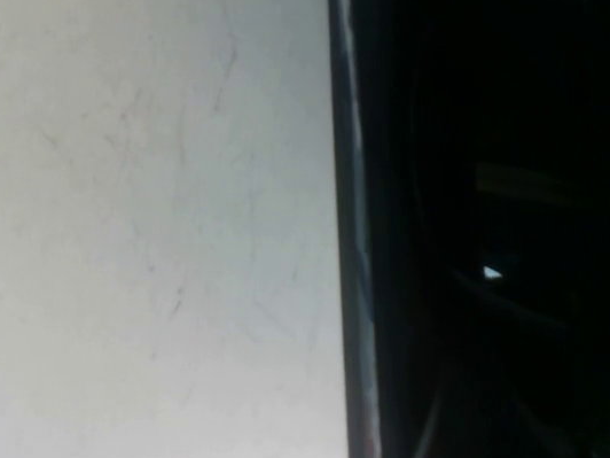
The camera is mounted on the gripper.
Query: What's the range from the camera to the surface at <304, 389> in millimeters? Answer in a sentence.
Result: It's 145 mm away.
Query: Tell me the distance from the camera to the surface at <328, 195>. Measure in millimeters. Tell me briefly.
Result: 138 mm, roughly.
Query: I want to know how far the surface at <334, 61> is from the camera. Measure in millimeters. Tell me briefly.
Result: About 134 mm.
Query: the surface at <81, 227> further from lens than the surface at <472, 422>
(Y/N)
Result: Y
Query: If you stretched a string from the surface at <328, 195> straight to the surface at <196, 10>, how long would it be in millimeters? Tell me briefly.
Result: Close to 43 mm.
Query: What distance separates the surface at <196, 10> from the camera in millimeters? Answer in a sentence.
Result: It's about 133 mm away.
